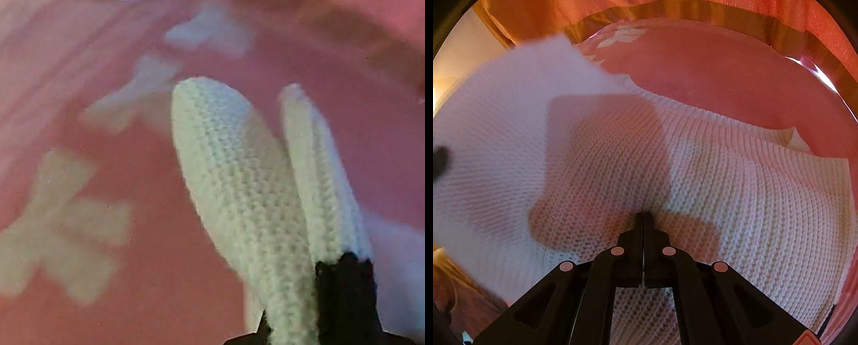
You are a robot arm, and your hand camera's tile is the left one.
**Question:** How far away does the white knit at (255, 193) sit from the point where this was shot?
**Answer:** Approximately 10.9 cm.

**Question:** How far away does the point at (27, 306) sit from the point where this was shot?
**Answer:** Approximately 20.1 cm.

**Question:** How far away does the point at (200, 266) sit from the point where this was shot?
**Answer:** Approximately 25.1 cm.

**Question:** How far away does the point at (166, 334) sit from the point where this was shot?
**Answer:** Approximately 21.4 cm.

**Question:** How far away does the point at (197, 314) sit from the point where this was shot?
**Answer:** Approximately 22.8 cm.

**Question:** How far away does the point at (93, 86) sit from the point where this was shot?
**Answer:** Approximately 32.2 cm.

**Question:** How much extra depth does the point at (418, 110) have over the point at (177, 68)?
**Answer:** Approximately 8.2 cm.

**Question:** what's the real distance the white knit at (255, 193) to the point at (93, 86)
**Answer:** Approximately 26.0 cm.

